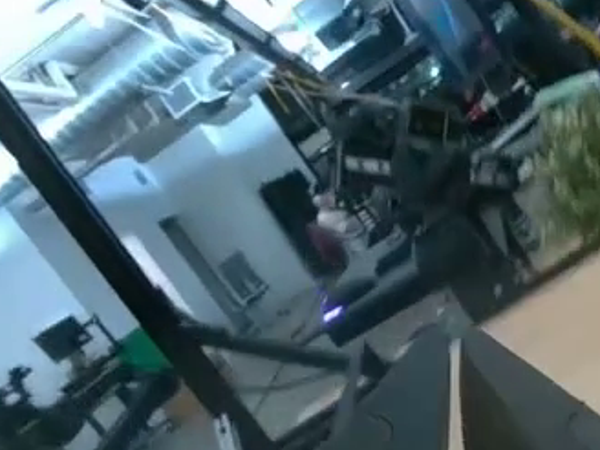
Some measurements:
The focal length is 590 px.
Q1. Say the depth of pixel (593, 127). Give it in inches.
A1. 19.8

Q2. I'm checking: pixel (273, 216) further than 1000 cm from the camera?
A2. no

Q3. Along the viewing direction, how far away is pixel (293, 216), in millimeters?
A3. 5333

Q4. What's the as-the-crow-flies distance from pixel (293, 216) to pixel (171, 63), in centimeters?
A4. 159.5

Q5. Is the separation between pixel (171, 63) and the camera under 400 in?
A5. yes

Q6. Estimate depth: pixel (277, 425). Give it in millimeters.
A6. 901

